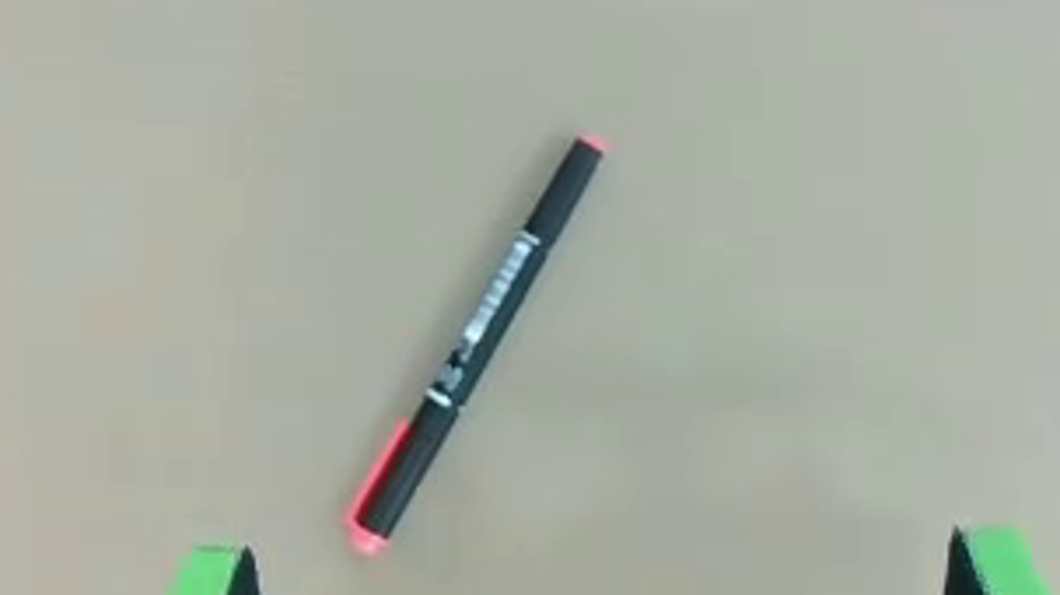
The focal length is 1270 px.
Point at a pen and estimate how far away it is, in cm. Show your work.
Pixel: (411, 456)
Edges: (356, 547), (591, 137)
Apparent size = √((591 - 356)² + (547 - 137)²) = 473 px
Actual size ≈ 13.5 cm
Distance = focal length · actual size / apparent size = 1270 · 13.5 / 473 = 36.2 cm
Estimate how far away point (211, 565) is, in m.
0.131
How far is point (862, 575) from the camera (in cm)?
38.2
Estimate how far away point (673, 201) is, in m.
0.378
